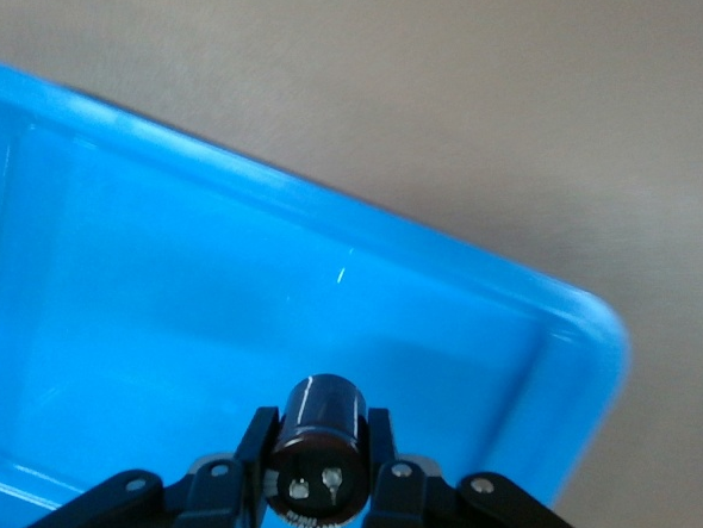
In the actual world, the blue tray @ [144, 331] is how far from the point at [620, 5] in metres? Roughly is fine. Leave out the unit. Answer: 0.28
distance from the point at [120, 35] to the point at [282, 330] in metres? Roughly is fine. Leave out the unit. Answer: 0.16
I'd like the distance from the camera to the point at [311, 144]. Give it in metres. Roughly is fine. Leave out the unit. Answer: 0.22
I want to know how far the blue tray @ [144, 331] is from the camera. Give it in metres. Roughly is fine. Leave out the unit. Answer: 0.25
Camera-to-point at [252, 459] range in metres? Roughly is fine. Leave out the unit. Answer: 0.12
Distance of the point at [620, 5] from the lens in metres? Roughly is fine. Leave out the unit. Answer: 0.20
